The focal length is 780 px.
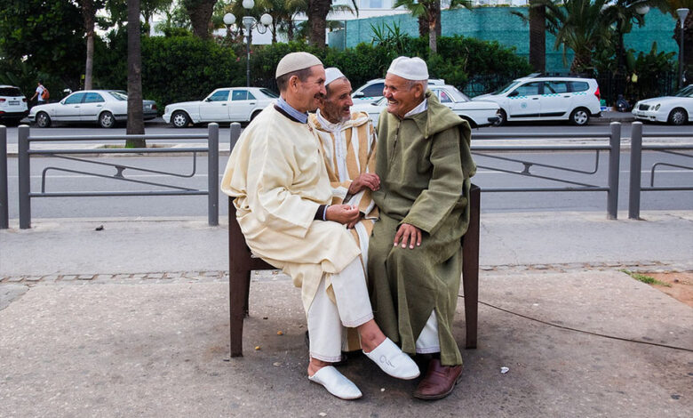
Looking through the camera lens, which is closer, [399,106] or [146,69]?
[399,106]

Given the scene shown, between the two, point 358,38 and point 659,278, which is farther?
point 358,38

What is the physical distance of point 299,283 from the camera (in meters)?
3.83

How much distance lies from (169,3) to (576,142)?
20707mm

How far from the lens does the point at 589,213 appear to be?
27.3 ft

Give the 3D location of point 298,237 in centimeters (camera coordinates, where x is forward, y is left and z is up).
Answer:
(377, 24, -14)

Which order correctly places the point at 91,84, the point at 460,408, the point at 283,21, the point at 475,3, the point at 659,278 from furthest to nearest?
1. the point at 283,21
2. the point at 475,3
3. the point at 91,84
4. the point at 659,278
5. the point at 460,408

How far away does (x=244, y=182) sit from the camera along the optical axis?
3.99m

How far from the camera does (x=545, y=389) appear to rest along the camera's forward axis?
3674 mm

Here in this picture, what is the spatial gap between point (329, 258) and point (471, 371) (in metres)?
0.96

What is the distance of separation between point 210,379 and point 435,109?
70.4 inches

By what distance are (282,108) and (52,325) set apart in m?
1.94

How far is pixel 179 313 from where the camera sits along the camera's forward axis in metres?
4.81

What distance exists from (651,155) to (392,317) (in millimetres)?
13894

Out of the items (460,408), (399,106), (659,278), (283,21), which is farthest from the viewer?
(283,21)

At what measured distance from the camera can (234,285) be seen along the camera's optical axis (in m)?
4.01

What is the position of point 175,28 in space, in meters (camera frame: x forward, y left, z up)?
(32.66, 7.19, 7.56)

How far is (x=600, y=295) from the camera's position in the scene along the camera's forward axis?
513 centimetres

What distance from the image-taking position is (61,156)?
25.6ft

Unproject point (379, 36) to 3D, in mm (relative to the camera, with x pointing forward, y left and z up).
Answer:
(32312, -1386, 7151)

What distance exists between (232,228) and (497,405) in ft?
5.17

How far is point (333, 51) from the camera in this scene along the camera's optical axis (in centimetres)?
3198
